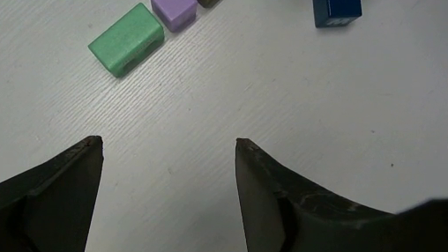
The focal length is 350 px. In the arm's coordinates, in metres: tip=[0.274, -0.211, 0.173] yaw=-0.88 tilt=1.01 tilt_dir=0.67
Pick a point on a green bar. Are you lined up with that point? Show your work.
Green bar: at (127, 39)
Spot straight below the gripper: (168, 146)
Gap right in the picture ≈ -0.034 m
Gap up in the picture ≈ 0.089 m
Picture right, in the arm's axes = (cos(yaw), sin(yaw)) = (cos(-0.88), sin(-0.88)) = (0.637, -0.771)
Picture up, in the arm's axes = (-sin(yaw), cos(yaw)) = (0.771, 0.637)
Move = gap right · picture right + gap up · picture up = -0.034 · (0.637, -0.771) + 0.089 · (0.771, 0.637) = (0.047, 0.083) m
New position = tip + move = (0.274, -0.211) + (0.047, 0.083) = (0.321, -0.128) m
Distance to move = √(0.047² + 0.083²) = 0.095 m
Lined up (within 0.02 m)? 0.095 ≥ 0.02, so no
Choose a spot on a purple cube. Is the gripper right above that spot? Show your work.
Purple cube: at (173, 4)
Spot straight below the gripper: (168, 146)
Gap right in the picture ≈ 0.004 m
Gap up in the picture ≈ 0.119 m
Picture right, in the arm's axes = (cos(yaw), sin(yaw)) = (cos(-0.88), sin(-0.88)) = (0.637, -0.771)
Picture up, in the arm's axes = (-sin(yaw), cos(yaw)) = (0.771, 0.637)
Move = gap right · picture right + gap up · picture up = 0.004 · (0.637, -0.771) + 0.119 · (0.771, 0.637) = (0.094, 0.073) m
New position = tip + move = (0.274, -0.211) + (0.094, 0.073) = (0.368, -0.138) m
Distance to move = √(0.094² + 0.073²) = 0.119 m
Lined up (within 0.02 m)? 0.119 ≥ 0.02, so no
